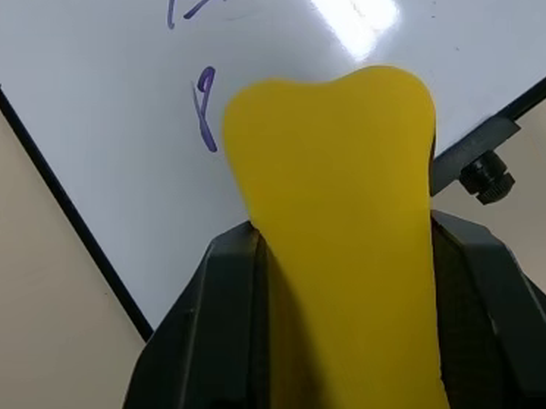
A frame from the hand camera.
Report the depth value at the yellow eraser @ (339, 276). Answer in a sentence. It's about 8.7 cm away.
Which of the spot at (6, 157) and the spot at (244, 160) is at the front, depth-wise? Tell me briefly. The spot at (244, 160), it seems.
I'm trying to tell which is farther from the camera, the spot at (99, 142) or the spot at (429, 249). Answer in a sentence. The farther one is the spot at (99, 142).
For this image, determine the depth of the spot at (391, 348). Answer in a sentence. I'd estimate 8.5 cm.
